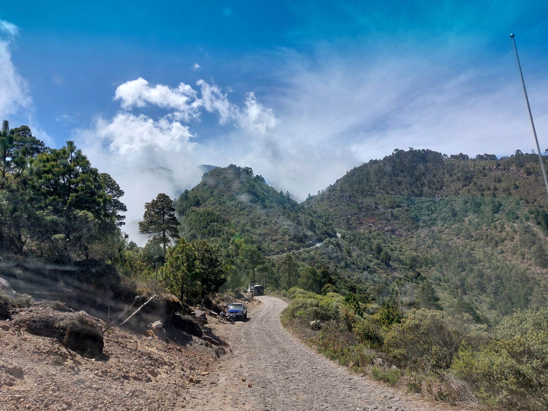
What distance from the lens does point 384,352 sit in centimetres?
1170

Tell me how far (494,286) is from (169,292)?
90.6 m

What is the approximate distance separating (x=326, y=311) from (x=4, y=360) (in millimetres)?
17534

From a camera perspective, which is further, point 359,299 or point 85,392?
point 359,299

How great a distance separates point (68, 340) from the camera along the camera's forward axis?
7.48m

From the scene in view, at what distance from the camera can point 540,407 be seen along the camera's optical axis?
5113mm

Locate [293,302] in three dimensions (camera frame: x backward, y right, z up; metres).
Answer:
(-25.88, 1.67, -8.25)

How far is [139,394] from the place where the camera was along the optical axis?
7.14 m

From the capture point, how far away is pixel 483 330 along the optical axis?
8461mm

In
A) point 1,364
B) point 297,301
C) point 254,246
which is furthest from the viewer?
point 254,246

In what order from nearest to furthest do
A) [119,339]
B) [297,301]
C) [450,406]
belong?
[450,406] → [119,339] → [297,301]

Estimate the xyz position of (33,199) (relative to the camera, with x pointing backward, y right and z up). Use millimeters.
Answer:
(-13203, -10454, 252)

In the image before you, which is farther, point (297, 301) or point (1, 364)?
point (297, 301)

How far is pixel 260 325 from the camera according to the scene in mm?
23672

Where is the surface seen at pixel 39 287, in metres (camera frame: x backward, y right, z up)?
(-10.50, -8.11, -2.83)

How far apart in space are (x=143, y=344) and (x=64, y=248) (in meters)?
5.83

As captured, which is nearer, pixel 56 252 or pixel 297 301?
pixel 56 252

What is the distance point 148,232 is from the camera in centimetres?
2609

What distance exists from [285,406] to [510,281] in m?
93.3

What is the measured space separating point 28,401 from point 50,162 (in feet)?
40.6

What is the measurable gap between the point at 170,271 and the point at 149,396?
627 inches

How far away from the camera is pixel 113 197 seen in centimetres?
2341

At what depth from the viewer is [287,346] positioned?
622 inches
